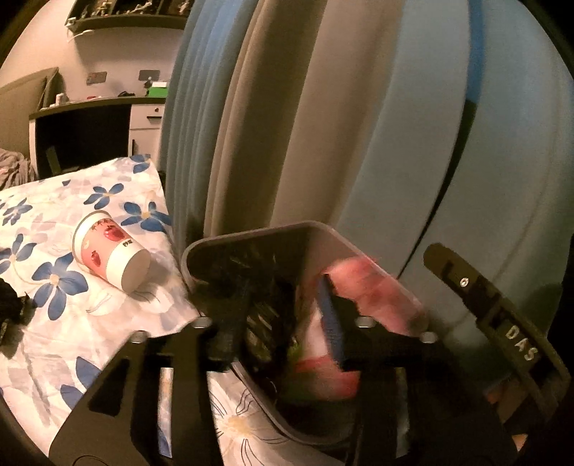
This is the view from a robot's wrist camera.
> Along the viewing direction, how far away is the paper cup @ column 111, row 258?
16 cm
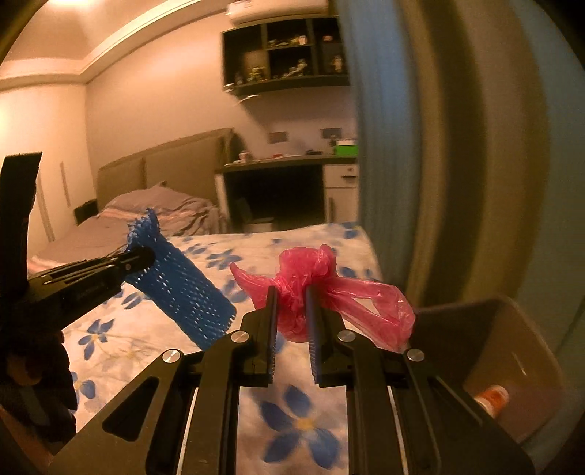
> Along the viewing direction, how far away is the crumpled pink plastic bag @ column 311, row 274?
13 cm
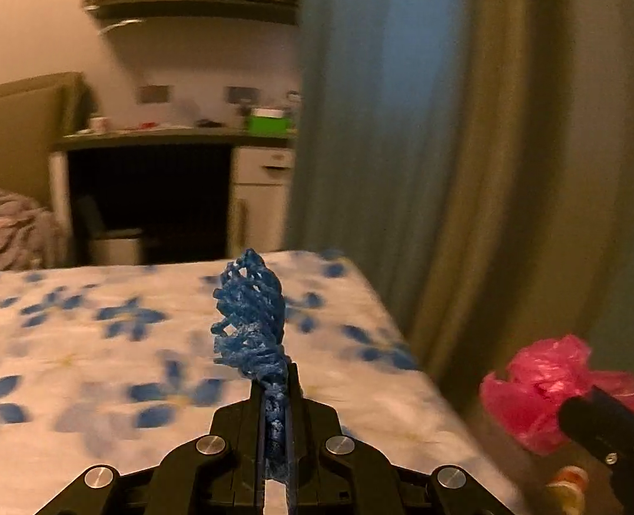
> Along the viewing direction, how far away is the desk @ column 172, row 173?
140 cm
